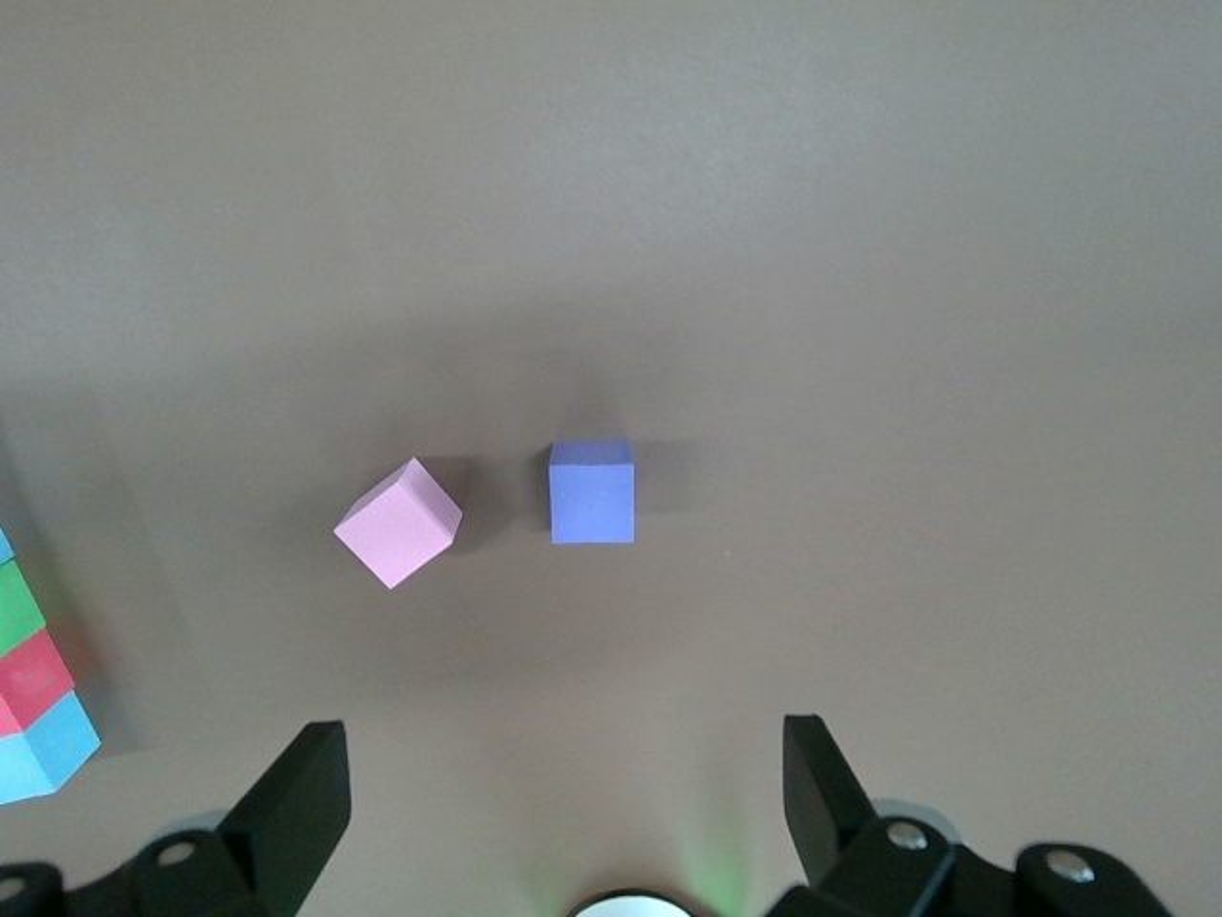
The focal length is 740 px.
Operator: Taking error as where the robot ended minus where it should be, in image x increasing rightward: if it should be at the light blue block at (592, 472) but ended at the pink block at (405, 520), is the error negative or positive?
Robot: negative
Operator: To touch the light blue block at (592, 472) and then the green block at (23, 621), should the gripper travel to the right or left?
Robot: left
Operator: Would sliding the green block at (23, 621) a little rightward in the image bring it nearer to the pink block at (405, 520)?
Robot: yes
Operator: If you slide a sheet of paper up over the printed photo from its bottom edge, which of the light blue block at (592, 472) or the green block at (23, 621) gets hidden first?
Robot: the green block
